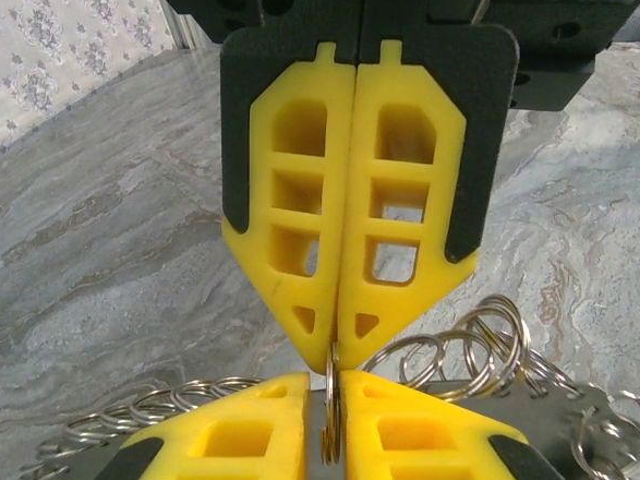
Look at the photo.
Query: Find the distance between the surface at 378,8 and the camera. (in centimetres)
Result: 7.0
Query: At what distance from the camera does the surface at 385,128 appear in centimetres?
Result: 7.9
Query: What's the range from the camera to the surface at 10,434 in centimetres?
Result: 24.4
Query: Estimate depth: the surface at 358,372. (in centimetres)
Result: 8.7
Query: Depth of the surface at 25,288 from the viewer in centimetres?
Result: 33.5
